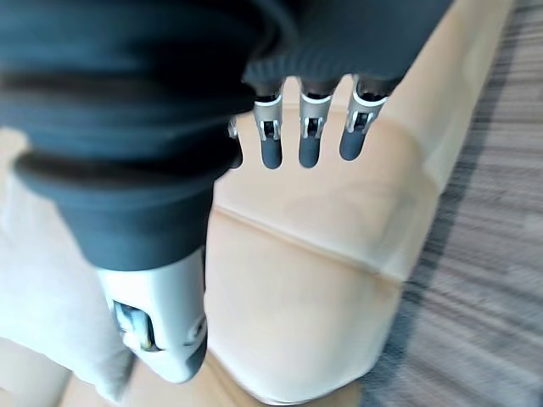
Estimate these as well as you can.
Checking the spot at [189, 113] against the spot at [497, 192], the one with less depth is the spot at [189, 113].
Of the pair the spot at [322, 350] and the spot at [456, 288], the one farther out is the spot at [456, 288].
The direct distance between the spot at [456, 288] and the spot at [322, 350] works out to 0.373m.
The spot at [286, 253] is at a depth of 0.315m.
